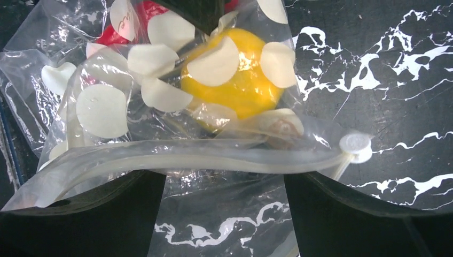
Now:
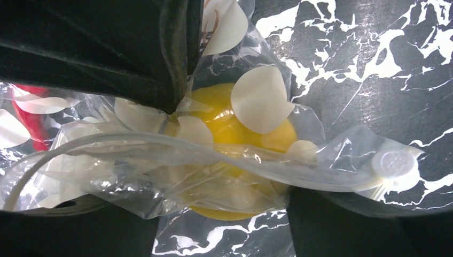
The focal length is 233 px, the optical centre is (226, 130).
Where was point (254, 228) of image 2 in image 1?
[261, 221]
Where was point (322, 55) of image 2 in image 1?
[317, 71]
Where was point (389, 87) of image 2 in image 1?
[372, 97]
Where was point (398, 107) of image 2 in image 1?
[381, 113]
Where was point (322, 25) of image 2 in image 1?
[316, 49]
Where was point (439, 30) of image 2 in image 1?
[405, 55]
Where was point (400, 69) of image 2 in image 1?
[379, 83]
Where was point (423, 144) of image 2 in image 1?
[408, 146]
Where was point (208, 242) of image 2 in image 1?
[220, 234]
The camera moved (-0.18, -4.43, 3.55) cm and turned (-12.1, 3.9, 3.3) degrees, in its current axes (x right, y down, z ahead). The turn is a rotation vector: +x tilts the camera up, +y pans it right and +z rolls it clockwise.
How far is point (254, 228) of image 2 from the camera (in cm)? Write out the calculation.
Same point in image 1: (261, 221)
Lens distortion: small
Corrected for the turn = (261, 221) rotated by (12.1, -3.9, -3.3) degrees = (247, 166)
Disparity in y = 166 - 228 = -62 px
Pixels from centre = 166 - 130 = 36 px
Depth = (focal length × move down - pixels from centre × move ahead) / disparity = (233 × (-4.43) - 36 × 3.55) / (-62) = (-1032.19 - 127.8) / (-62) = -1159.99 / (-62) = 18.7 cm
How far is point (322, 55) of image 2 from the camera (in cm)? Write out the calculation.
Same point in image 1: (317, 71)
Lens distortion: small
Corrected for the turn = (317, 71) rotated by (12.1, -3.9, -3.3) degrees = (301, 12)
Disparity in y = 12 - 55 = -43 px
Pixels from centre = 12 - 130 = -118 px
Depth = (focal length × move down - pixels from centre × move ahead) / disparity = (233 × (-4.43) - (-118) × 3.55) / (-43) = (-1032.19 - (-418.9)) / (-43) = -613.29 / (-43) = 14.3 cm
